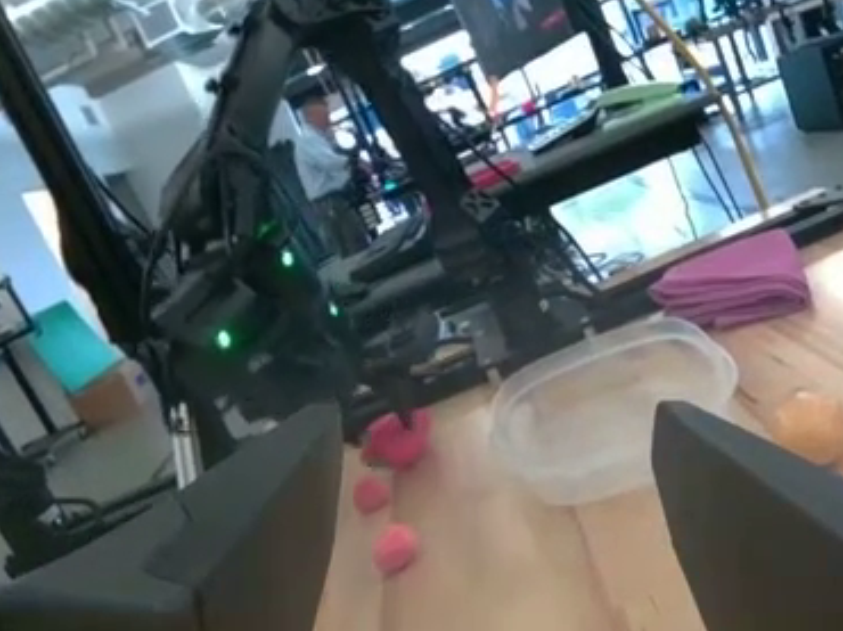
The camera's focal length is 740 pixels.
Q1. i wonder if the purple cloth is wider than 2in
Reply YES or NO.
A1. YES

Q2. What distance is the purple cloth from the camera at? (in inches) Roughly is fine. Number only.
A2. 26

